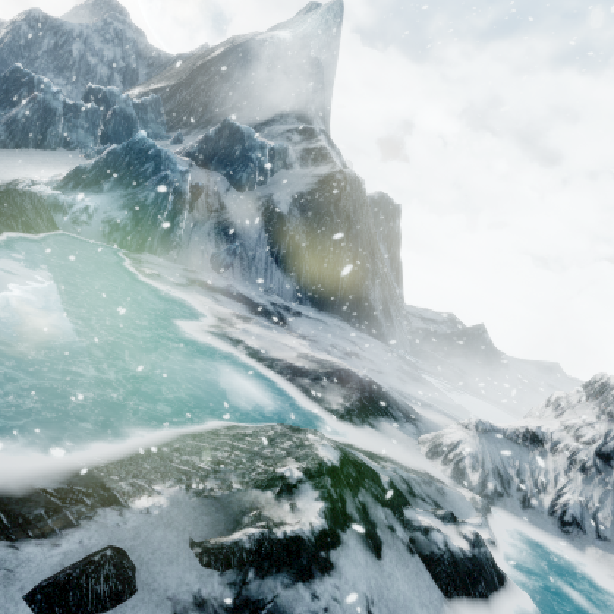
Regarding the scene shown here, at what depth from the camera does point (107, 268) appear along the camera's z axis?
1735cm

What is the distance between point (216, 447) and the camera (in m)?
6.37

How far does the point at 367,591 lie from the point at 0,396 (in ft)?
17.0

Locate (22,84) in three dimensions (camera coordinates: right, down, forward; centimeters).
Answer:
(-2072, -1624, 3124)

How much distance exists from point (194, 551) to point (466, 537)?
447cm

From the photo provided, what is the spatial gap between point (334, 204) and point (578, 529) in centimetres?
2645

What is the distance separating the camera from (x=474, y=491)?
1041cm

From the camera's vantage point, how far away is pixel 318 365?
13703 millimetres

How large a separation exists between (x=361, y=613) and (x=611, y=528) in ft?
27.6

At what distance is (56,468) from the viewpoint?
5030 mm

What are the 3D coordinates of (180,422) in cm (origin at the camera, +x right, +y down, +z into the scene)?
(-211, 188, 777)

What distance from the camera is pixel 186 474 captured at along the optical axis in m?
5.39

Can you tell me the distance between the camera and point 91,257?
723 inches

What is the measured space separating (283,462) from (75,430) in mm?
2847

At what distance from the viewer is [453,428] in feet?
40.4

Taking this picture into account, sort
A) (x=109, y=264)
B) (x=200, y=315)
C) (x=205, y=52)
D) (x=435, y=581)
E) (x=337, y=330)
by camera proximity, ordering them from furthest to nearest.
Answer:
(x=205, y=52) → (x=337, y=330) → (x=109, y=264) → (x=200, y=315) → (x=435, y=581)

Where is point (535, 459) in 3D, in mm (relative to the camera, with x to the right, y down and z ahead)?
(5362, 3548, 12013)

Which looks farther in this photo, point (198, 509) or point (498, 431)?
point (498, 431)

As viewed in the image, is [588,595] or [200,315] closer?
[588,595]

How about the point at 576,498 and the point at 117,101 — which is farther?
the point at 117,101

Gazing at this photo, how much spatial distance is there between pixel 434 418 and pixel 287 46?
49.9 m

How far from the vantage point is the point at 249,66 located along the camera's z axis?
48.0 meters

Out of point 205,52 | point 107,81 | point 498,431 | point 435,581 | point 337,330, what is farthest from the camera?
point 107,81
